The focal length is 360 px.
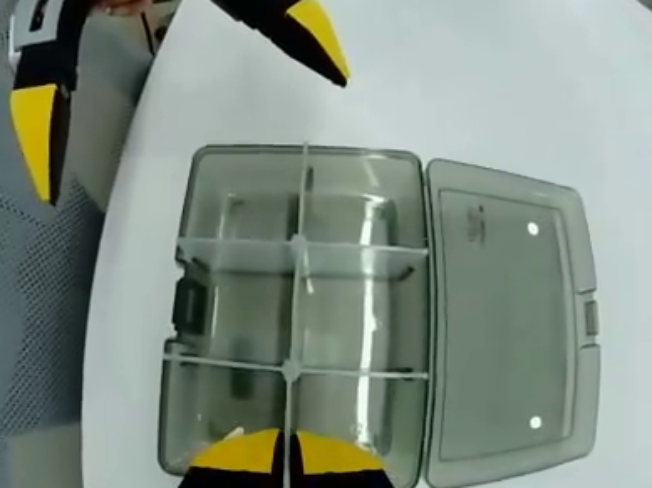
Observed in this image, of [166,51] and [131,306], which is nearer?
[131,306]

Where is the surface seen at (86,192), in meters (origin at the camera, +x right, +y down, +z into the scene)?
(-0.180, -0.044, 0.223)

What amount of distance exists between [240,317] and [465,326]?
0.120m

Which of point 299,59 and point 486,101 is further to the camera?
point 486,101

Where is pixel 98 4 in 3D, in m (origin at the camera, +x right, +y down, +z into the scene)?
(-0.116, -0.134, 0.128)

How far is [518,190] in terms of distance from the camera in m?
0.188

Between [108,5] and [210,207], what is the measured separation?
14.0 centimetres

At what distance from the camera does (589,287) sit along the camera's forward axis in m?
0.170

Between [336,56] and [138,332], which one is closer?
[336,56]

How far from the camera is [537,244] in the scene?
0.593 ft

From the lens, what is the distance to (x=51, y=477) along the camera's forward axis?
6.11 inches

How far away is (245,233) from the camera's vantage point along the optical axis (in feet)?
0.672

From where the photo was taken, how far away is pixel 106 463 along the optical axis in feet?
0.510

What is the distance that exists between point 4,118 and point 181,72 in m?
0.147

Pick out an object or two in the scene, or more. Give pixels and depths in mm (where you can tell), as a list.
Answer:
- box [228, 317]: 189 mm
- thin clear divider [289, 225]

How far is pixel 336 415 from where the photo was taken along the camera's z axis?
173mm

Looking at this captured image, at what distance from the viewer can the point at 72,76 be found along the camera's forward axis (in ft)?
0.368

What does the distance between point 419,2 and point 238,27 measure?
0.181 m
